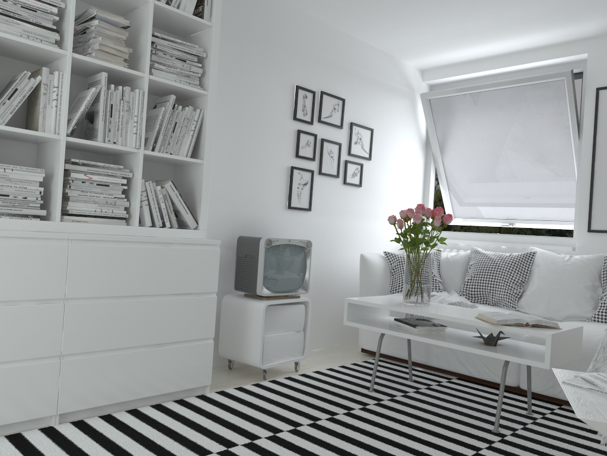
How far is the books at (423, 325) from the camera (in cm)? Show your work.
Endpoints: (394, 322), (446, 328)
True span ≈ 30.6 cm
Span in pixels = sqrt((446 - 394)^2 + (328 - 322)^2) = 52 px
Focal length ≈ 530 px
Distance = focal length * true span / span in pixels = 530 * 30.6 / 52 = 311.9 cm
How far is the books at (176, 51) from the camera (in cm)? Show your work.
Endpoints: (151, 43), (195, 57)
True span ≈ 24.9 cm
Span in pixels = sqrt((195 - 151)^2 + (57 - 43)^2) = 46 px
Distance = focal length * true span / span in pixels = 530 * 24.9 / 46 = 286.9 cm
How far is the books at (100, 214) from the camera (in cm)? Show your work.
Endpoints: (61, 213), (128, 214)
True span ≈ 32.4 cm
Span in pixels = sqrt((128 - 61)^2 + (214 - 213)^2) = 67 px
Distance = focal length * true span / span in pixels = 530 * 32.4 / 67 = 256.3 cm
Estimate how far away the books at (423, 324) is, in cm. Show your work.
Endpoints: (394, 322), (446, 327)
True span ≈ 30.5 cm
Span in pixels = sqrt((446 - 394)^2 + (327 - 322)^2) = 52 px
Distance = focal length * true span / span in pixels = 530 * 30.5 / 52 = 310.9 cm
